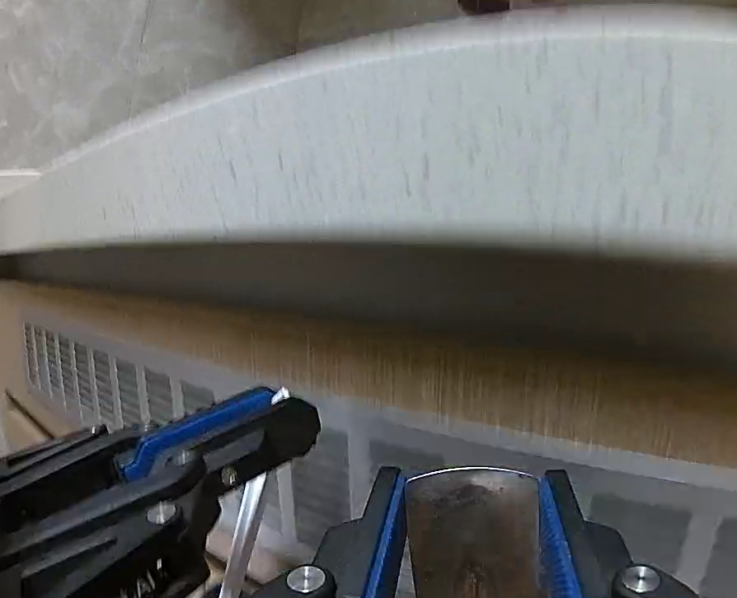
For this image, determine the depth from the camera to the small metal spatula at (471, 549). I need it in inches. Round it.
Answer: It's 5 in away.
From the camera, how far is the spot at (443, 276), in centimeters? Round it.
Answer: That's 14 cm.
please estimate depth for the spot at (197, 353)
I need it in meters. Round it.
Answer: Maybe 0.21 m.
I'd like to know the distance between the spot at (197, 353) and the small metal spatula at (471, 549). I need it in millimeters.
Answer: It's about 144 mm.
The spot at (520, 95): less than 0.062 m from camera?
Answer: nope
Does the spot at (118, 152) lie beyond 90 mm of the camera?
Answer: yep
